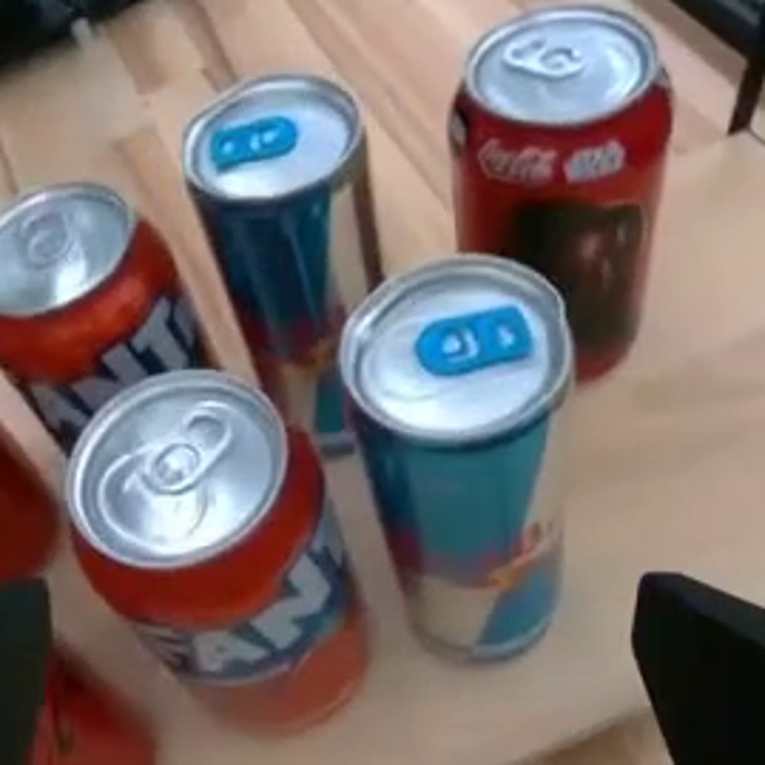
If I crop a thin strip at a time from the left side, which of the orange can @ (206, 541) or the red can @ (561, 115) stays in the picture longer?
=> the red can
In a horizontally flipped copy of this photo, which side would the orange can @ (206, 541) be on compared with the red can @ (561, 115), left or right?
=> right
